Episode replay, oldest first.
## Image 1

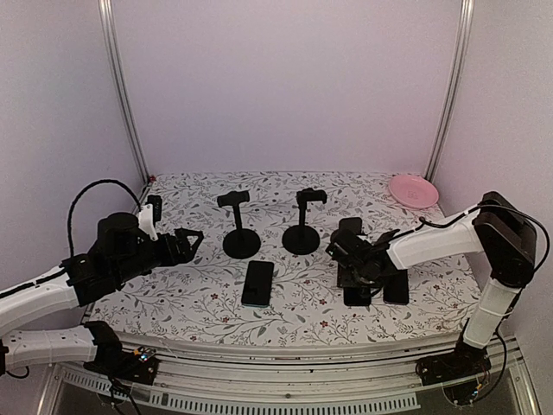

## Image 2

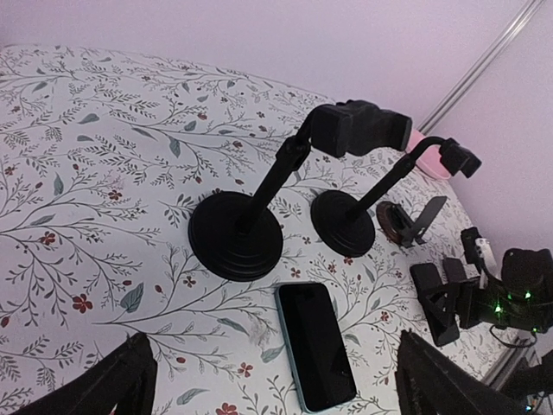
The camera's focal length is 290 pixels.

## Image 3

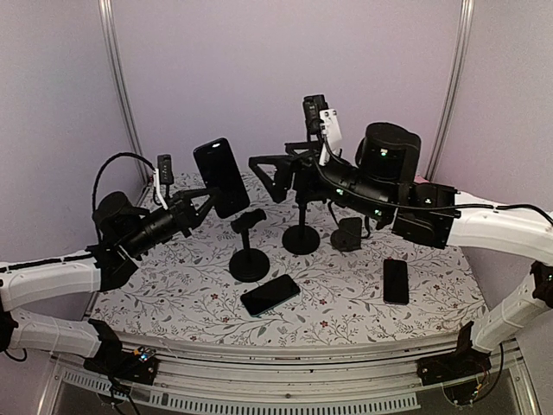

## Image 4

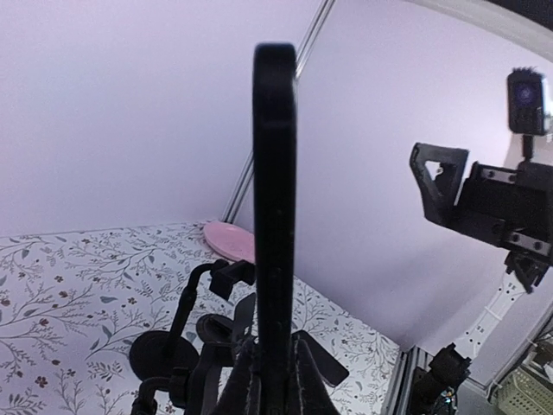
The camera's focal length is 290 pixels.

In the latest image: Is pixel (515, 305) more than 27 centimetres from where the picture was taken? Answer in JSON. {"result": true}
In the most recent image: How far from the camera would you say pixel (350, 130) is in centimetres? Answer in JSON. {"result_cm": 81.2}
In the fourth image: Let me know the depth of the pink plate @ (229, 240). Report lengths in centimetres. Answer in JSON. {"result_cm": 86.4}
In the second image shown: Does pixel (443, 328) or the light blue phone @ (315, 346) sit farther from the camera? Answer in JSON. {"result": "pixel (443, 328)"}
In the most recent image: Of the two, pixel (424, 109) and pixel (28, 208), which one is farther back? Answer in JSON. {"result": "pixel (424, 109)"}
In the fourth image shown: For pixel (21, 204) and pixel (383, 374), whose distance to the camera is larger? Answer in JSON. {"result": "pixel (383, 374)"}
